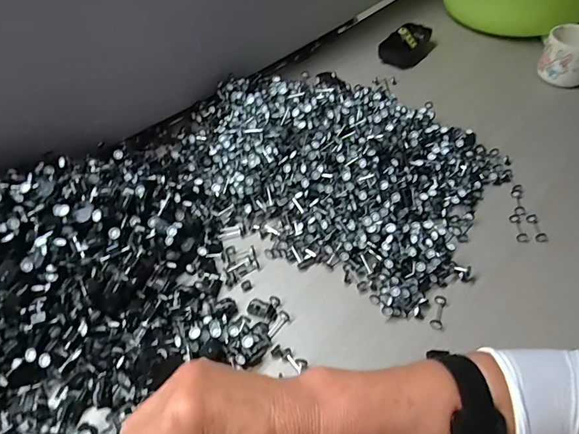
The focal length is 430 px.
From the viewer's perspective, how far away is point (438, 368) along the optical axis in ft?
0.888

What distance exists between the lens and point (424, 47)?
67.1 centimetres

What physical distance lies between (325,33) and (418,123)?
31.4 centimetres

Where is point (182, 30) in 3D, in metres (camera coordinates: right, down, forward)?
(-0.152, -0.267, 0.616)

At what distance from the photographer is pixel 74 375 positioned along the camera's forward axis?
34.8 centimetres

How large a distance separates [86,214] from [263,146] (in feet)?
0.619

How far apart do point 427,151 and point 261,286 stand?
0.824 ft

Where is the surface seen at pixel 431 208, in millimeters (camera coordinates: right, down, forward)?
(155, -9, 458)

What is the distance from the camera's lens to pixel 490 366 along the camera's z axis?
0.274m

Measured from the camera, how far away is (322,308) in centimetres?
39.6

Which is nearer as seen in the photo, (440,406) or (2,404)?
(440,406)

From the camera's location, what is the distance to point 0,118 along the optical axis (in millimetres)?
545

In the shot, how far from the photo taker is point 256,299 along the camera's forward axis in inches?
15.53

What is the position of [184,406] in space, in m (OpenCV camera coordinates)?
(-0.054, 0.098, 0.222)

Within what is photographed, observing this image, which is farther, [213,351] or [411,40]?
[411,40]

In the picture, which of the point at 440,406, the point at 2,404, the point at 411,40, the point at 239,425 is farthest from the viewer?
the point at 411,40

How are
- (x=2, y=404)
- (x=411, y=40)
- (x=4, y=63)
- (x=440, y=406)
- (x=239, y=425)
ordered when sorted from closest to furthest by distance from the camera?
(x=239, y=425), (x=440, y=406), (x=2, y=404), (x=4, y=63), (x=411, y=40)

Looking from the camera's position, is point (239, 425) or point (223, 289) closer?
point (239, 425)

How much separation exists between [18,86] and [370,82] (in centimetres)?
46.8

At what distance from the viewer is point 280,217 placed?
461 millimetres

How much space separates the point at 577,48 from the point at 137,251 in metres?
0.621

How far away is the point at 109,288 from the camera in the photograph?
1.215 ft

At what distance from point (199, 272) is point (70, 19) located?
1.335 ft
